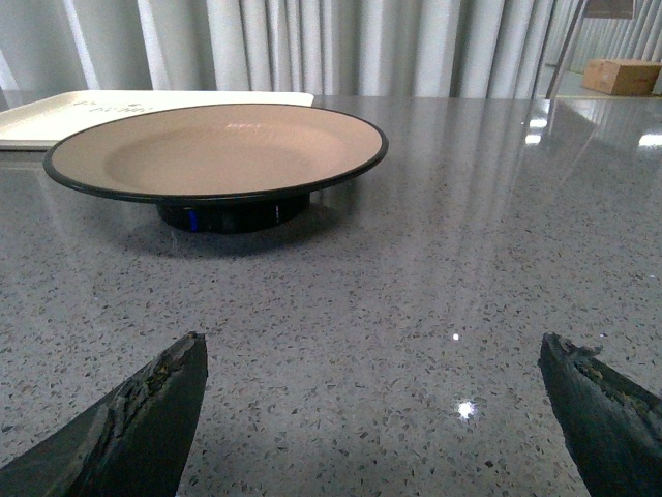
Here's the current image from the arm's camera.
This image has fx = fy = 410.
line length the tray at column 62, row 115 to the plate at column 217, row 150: 34.6 cm
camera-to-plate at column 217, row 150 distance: 34.8 cm
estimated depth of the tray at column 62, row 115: 54.8 cm
